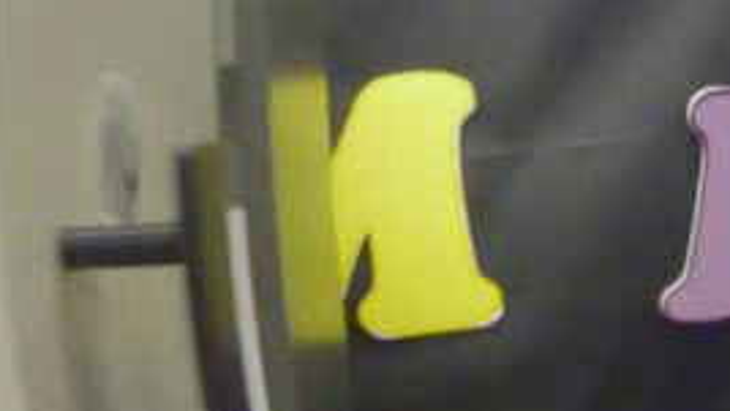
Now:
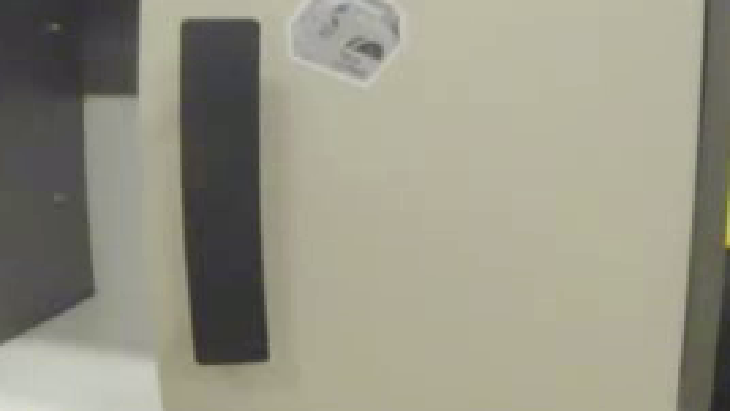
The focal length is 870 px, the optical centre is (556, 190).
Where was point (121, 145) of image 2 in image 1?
out of view
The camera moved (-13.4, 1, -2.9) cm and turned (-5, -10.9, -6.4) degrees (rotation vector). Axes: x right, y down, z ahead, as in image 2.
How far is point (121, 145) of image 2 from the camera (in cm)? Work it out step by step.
In image 1: out of view, so can't triangulate
Estimated depth ≈ 69.4 cm
